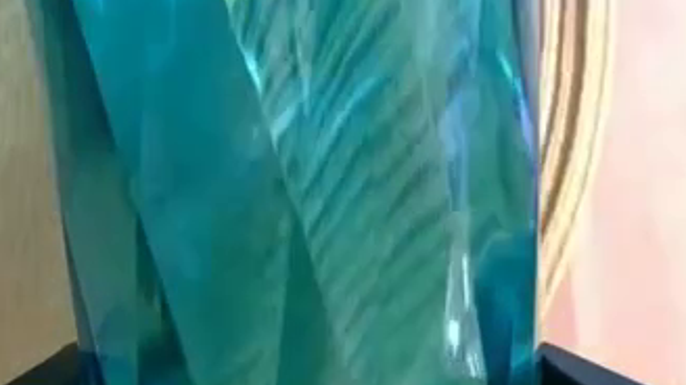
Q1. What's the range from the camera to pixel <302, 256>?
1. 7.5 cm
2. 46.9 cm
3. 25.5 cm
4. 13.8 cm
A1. 1.

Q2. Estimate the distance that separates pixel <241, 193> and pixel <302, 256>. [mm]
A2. 10 mm

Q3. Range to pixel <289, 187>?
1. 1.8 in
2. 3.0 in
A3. 2.

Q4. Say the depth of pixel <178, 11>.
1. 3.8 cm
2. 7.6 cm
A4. 2.

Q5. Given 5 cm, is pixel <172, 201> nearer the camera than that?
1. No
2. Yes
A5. 1.

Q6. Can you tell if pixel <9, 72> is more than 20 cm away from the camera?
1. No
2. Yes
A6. 1.

